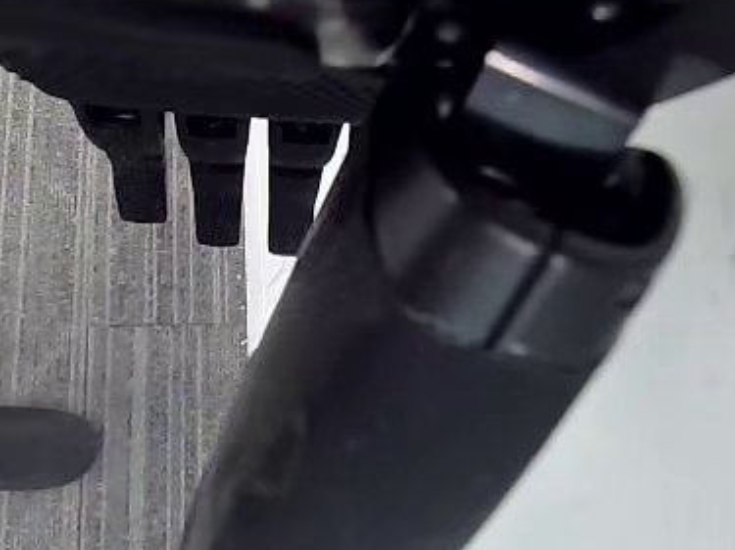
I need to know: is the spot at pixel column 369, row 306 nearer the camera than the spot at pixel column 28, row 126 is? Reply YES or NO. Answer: YES.
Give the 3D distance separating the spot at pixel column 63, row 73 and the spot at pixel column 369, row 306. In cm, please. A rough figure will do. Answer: Straight line: 5 centimeters.
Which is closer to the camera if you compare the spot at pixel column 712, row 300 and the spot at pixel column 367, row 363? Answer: That would be the spot at pixel column 367, row 363.
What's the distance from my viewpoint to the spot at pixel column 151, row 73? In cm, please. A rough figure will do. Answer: 7 centimeters, roughly.
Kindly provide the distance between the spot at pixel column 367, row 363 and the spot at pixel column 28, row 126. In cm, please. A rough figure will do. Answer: Around 65 centimeters.
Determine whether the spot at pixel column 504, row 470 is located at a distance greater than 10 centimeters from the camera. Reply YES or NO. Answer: NO.
